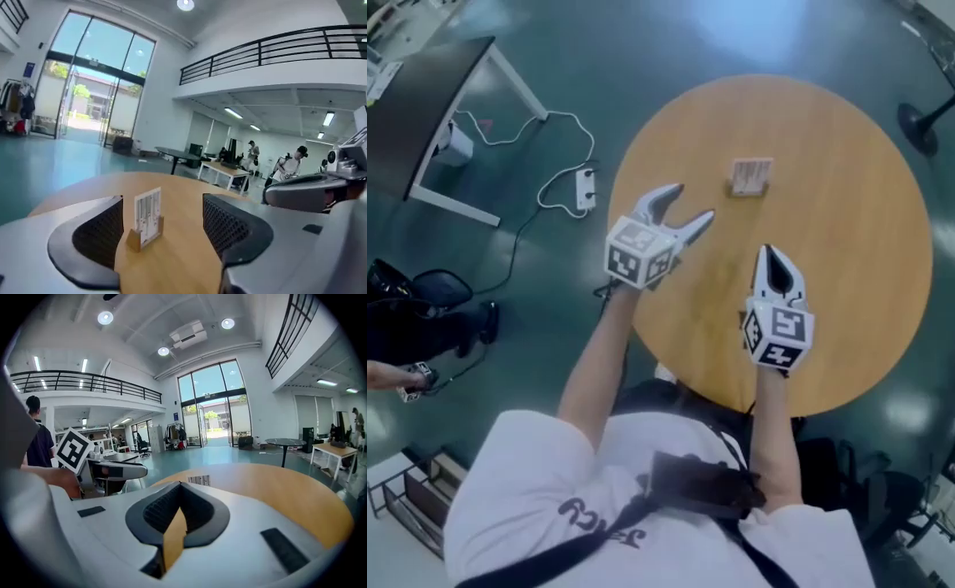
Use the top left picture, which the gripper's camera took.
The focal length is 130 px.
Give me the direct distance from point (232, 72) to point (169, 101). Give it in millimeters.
About 2403mm

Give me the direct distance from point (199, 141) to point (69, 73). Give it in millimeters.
About 5502mm

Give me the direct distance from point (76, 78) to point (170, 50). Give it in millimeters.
About 3391mm

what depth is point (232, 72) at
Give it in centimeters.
About 258.3cm

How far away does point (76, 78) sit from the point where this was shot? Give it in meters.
About 2.590m

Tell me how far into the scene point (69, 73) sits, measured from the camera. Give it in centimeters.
About 234.0cm

